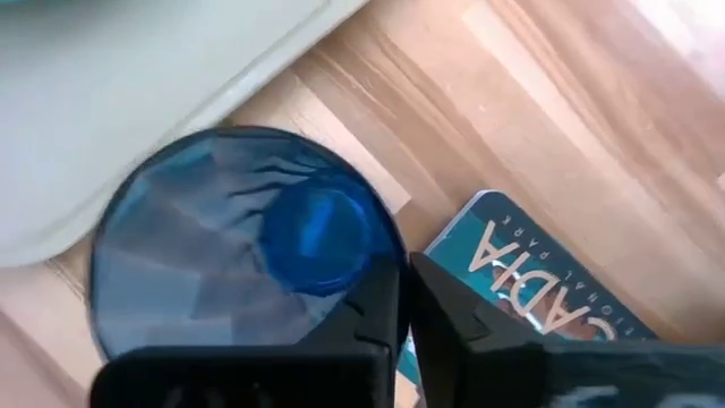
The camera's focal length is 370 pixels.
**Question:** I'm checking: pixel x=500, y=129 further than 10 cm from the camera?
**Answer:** Yes

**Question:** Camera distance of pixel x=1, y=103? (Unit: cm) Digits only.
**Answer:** 20.8

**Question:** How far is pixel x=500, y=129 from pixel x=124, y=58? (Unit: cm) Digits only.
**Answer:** 21.5

